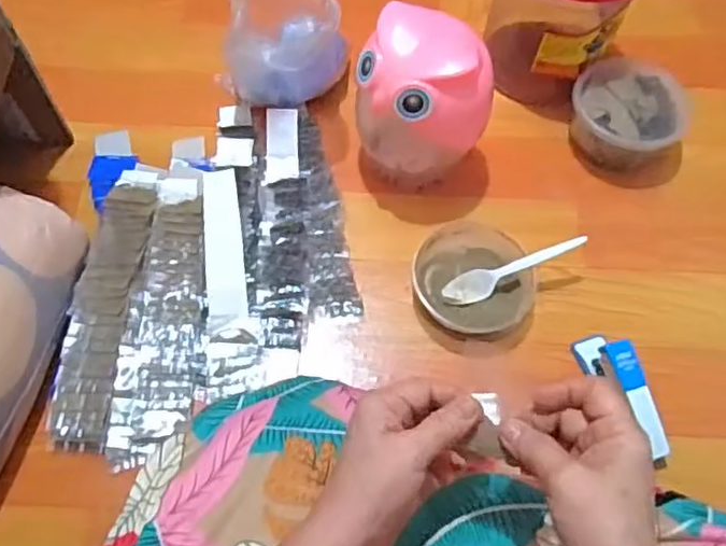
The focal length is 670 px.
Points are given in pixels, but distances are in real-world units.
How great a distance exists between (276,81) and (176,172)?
144mm

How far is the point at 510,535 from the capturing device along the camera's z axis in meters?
0.505

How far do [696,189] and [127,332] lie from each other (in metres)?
0.602

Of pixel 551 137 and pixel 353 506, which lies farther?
pixel 551 137

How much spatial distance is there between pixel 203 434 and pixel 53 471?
195 millimetres

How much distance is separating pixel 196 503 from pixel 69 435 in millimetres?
191

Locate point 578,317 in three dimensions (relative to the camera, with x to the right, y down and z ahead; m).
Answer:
(0.208, 0.041, 0.670)

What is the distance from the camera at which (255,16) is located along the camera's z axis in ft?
2.206

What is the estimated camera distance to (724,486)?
0.644 m

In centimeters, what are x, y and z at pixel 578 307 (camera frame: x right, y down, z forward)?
(20.9, 3.2, 67.2)

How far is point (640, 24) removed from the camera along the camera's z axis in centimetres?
84.5

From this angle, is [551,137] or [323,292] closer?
[323,292]

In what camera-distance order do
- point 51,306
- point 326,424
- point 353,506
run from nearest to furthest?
point 353,506 < point 326,424 < point 51,306

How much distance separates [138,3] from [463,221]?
55.1cm

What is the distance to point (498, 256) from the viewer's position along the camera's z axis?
0.687 m

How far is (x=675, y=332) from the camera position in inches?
26.34

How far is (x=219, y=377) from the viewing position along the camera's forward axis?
615 millimetres

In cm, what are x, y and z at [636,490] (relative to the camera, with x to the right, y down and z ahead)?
(14.8, 11.7, 38.7)

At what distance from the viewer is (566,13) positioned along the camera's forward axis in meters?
0.736

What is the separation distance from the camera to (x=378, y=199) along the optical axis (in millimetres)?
717

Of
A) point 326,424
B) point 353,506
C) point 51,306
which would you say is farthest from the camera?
point 51,306

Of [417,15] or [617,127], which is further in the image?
[617,127]

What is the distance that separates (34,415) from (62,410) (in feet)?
0.110
